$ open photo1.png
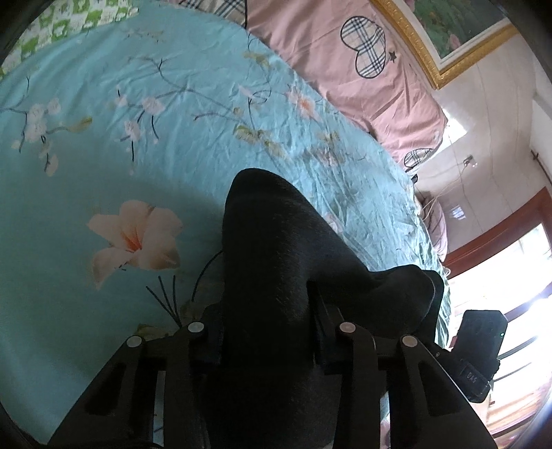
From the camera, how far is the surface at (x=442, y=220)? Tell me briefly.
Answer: It's roughly 127.0 centimeters from the lens.
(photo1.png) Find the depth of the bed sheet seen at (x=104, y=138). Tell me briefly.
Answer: Looks like 11.9 centimeters.
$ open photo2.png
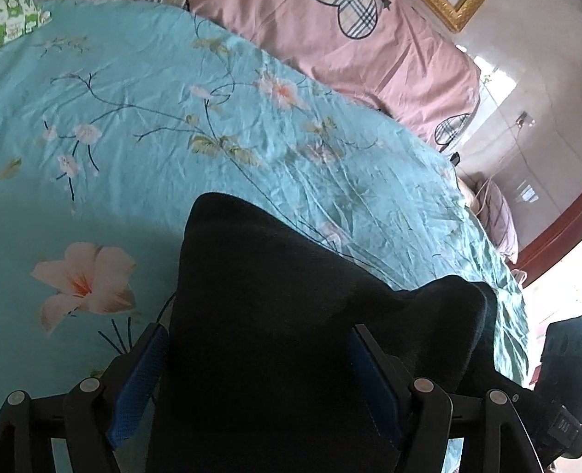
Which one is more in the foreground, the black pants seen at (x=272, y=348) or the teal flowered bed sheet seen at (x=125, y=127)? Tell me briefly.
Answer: That would be the black pants.
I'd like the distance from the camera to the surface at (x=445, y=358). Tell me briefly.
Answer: 13.6 centimeters from the camera.
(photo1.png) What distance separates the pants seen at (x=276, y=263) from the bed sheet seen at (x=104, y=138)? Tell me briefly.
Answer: Around 16.5 centimeters.
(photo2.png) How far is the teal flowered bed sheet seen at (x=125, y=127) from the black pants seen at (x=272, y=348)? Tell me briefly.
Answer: Straight line: 23.3 centimeters.
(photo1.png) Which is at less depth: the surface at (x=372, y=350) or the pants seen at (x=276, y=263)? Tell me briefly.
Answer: The surface at (x=372, y=350) is the nearer one.
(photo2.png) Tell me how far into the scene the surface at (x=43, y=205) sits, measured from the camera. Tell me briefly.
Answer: About 13.6 centimeters.
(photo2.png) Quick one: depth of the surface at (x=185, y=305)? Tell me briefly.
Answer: The surface at (x=185, y=305) sits about 11.7 centimeters away.
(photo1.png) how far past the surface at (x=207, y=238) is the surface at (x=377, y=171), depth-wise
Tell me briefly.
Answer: 34.2 centimeters more distance.
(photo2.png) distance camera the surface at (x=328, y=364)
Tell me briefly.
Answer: It's 11.6 centimeters away.
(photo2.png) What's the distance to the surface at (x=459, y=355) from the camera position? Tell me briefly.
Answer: Looks like 13.8 centimeters.
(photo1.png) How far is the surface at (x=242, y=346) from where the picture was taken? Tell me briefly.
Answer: Looks like 7.7 centimeters.
